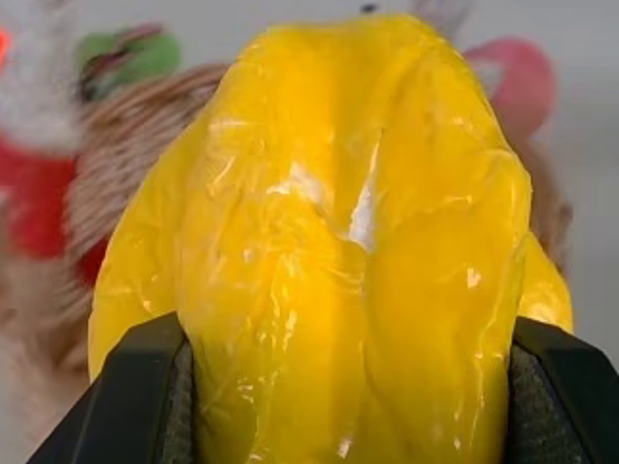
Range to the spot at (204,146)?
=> 10 cm.
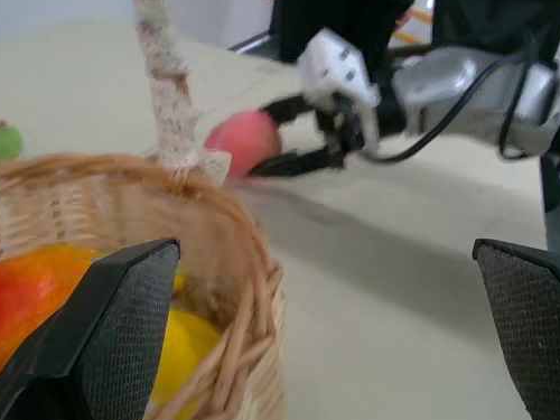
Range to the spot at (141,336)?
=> 8 cm.
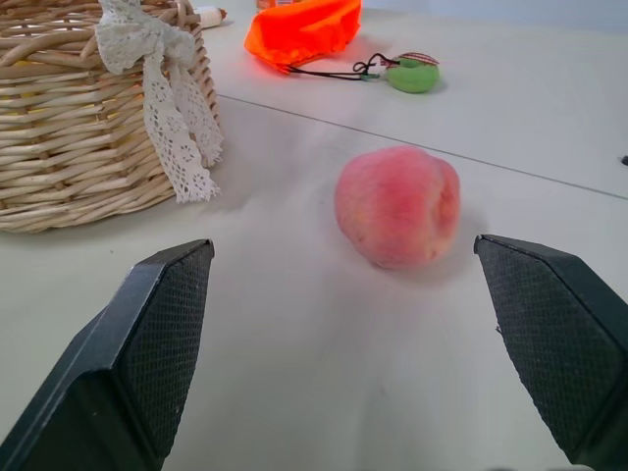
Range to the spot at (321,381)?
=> 16 cm.
